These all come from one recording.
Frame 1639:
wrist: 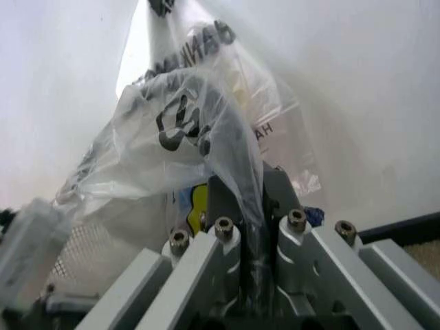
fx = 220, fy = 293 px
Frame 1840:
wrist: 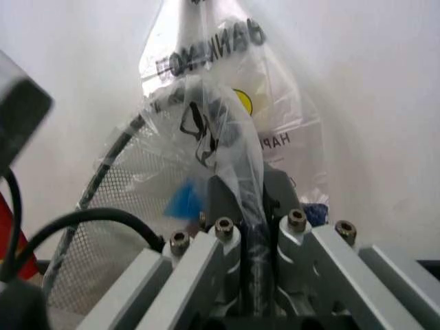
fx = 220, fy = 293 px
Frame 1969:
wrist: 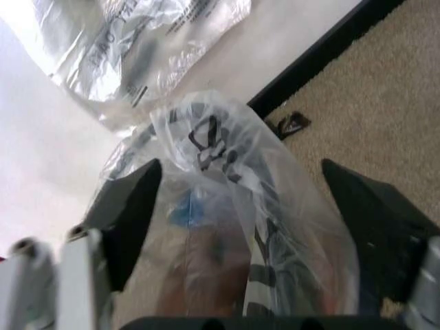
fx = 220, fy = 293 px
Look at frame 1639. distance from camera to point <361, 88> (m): 0.392
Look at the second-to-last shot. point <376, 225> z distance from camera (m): 0.449
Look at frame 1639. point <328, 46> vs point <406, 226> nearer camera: point <328, 46>
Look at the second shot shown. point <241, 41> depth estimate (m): 0.357
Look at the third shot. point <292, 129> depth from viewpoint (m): 0.442
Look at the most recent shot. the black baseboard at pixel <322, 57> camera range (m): 0.430
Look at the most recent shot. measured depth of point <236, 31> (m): 0.389
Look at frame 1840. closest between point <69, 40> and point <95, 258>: point <95, 258>
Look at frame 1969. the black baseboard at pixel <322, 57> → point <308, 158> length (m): 0.156
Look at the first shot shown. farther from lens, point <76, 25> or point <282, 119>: point <76, 25>
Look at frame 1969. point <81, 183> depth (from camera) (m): 0.557
